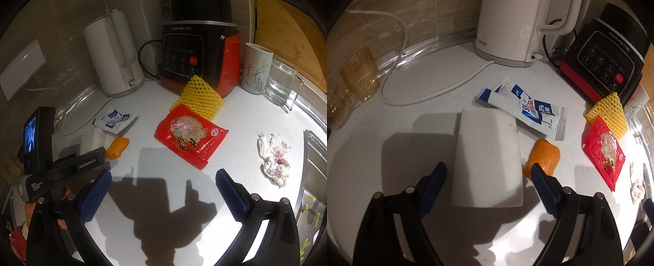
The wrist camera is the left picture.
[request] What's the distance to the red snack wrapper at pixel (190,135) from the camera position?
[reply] Measured from the camera, the red snack wrapper at pixel (190,135) is 0.214 meters away.
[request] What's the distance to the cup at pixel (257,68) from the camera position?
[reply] Measured from the camera, the cup at pixel (257,68) is 0.218 meters away.
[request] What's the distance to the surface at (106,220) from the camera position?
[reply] Measured from the camera, the surface at (106,220) is 0.154 meters away.
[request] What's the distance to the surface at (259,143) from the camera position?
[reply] Measured from the camera, the surface at (259,143) is 0.189 meters away.
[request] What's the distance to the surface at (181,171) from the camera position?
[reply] Measured from the camera, the surface at (181,171) is 0.192 meters away.
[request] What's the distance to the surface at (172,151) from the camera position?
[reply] Measured from the camera, the surface at (172,151) is 0.218 meters away.
